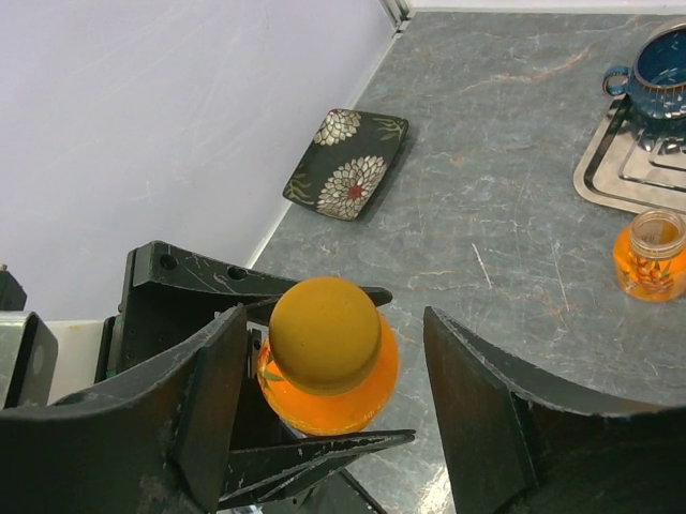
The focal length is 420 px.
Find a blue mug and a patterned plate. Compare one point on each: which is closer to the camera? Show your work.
Blue mug: pixel (654, 85), depth ≈ 43.4 cm
Patterned plate: pixel (346, 161), depth ≈ 72.0 cm
Depths: 43.4 < 72.0
Closer: blue mug
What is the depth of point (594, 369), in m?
0.423
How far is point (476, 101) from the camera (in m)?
0.631
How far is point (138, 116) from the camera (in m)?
0.608
